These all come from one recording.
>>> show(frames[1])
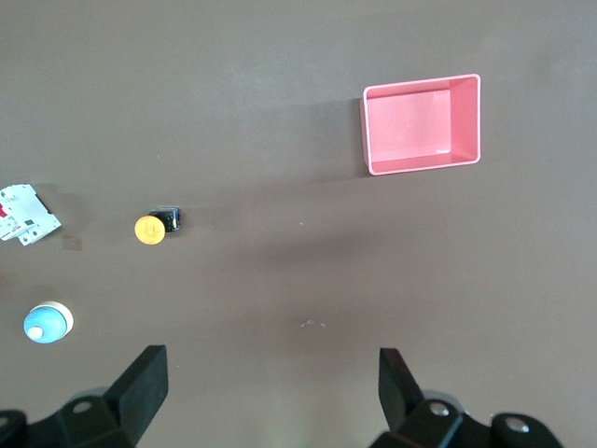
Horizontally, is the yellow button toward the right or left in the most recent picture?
left
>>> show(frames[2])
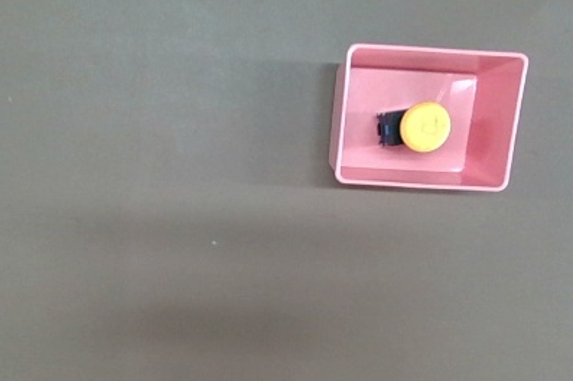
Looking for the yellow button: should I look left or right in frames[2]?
right
